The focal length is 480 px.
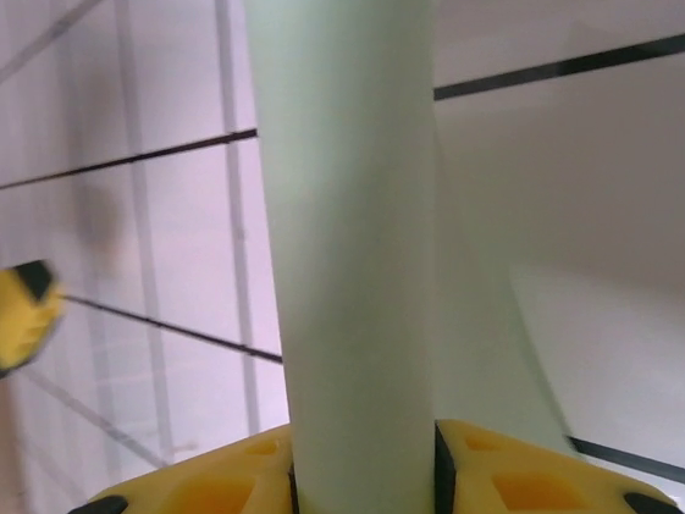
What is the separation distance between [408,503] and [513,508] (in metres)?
0.02

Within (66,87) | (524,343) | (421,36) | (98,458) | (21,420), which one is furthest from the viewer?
(21,420)

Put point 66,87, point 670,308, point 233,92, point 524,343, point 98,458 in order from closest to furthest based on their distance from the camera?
point 670,308, point 524,343, point 233,92, point 66,87, point 98,458

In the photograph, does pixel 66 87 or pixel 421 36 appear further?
pixel 66 87

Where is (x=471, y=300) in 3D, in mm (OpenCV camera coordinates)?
(40, 13, 146)

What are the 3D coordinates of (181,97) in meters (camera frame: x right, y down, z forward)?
(-0.081, -0.081, 0.248)

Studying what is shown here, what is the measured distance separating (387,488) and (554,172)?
0.10 m

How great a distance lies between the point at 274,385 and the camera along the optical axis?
22.2 cm

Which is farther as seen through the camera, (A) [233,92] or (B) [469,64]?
(A) [233,92]

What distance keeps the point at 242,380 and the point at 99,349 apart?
192 millimetres

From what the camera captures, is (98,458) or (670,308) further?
(98,458)

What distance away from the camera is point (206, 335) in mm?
259

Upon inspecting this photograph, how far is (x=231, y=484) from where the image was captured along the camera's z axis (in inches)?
2.75

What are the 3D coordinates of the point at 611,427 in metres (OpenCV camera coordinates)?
(0.070, 0.045, 0.121)

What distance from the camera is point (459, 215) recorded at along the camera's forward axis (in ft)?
0.48

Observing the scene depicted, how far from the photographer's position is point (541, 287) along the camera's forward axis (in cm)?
13.0

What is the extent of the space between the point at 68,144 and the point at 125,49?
4.70 inches

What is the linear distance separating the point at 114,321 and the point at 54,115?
0.17 m

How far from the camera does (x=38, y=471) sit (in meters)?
0.58

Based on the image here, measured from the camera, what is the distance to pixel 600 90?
0.12 m

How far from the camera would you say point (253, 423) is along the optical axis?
0.24 meters

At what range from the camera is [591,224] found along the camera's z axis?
0.392 ft
